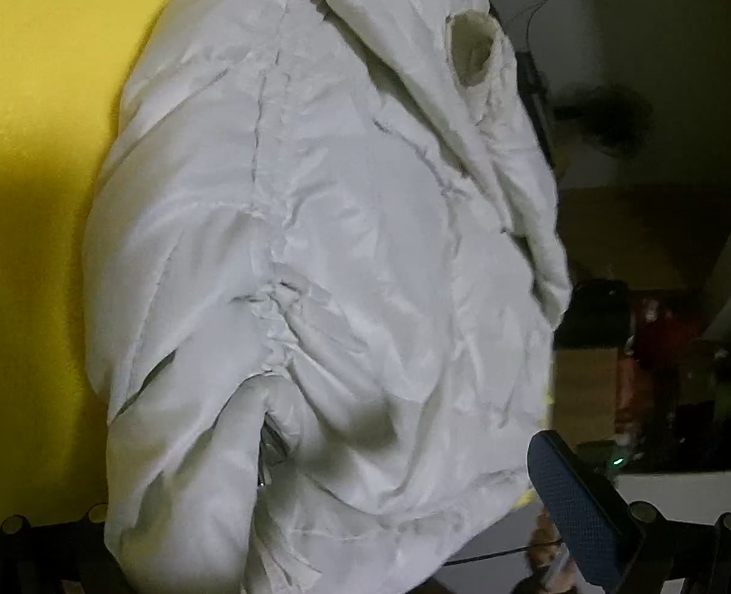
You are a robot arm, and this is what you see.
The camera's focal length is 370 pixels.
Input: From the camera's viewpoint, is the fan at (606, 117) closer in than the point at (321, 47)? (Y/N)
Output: N
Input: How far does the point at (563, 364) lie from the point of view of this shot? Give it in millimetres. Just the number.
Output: 1862
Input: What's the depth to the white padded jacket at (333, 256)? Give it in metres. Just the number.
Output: 0.136
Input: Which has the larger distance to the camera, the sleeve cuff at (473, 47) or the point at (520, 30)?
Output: point at (520, 30)
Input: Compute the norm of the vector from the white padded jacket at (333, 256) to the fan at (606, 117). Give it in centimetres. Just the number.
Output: 209.9
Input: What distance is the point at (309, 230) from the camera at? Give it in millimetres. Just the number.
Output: 126
